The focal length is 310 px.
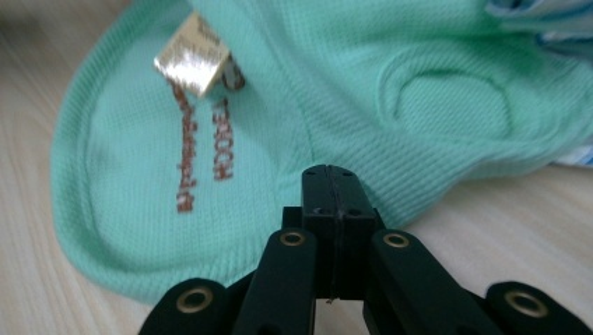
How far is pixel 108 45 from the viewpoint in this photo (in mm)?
183

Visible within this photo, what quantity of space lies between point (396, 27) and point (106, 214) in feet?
0.488

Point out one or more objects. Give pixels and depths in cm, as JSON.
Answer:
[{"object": "small shiny tag", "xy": [192, 63], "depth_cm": 13.7}]

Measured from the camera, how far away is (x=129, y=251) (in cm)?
12.9

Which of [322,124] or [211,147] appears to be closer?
[322,124]

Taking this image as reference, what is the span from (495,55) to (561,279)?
0.086m

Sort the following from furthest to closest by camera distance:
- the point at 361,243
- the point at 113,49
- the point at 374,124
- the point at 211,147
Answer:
the point at 113,49, the point at 211,147, the point at 374,124, the point at 361,243

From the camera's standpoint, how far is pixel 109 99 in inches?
6.66

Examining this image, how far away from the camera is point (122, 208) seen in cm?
13.9

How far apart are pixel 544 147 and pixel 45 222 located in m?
0.204

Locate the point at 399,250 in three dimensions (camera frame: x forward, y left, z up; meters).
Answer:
(0.065, -0.022, -0.018)

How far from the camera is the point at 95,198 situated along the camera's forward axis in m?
0.144

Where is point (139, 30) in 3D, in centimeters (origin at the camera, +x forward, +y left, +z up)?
(18.9, 9.8, 8.6)

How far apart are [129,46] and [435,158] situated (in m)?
0.187

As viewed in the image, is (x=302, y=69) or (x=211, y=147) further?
(x=211, y=147)

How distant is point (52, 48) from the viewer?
0.198 metres

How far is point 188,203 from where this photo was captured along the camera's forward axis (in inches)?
4.89

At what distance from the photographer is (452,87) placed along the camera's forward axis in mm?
119
